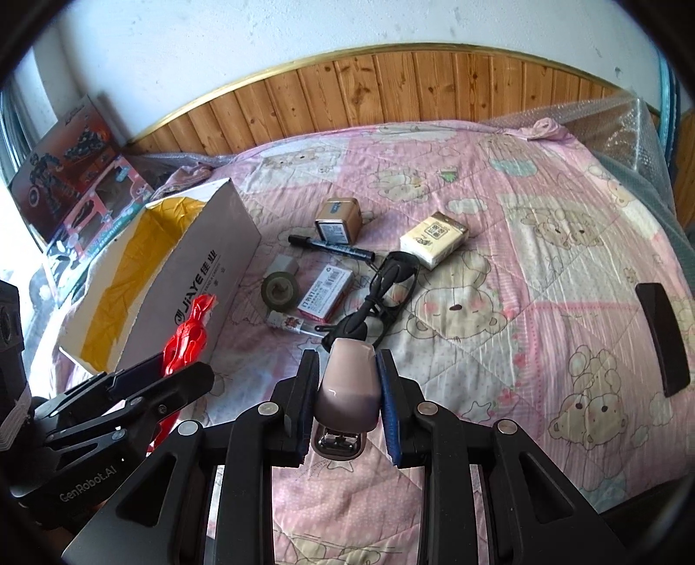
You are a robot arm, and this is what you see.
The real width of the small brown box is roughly 2.6 inches.
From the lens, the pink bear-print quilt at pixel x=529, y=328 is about 9.3 inches away.
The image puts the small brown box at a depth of 13.2 inches.
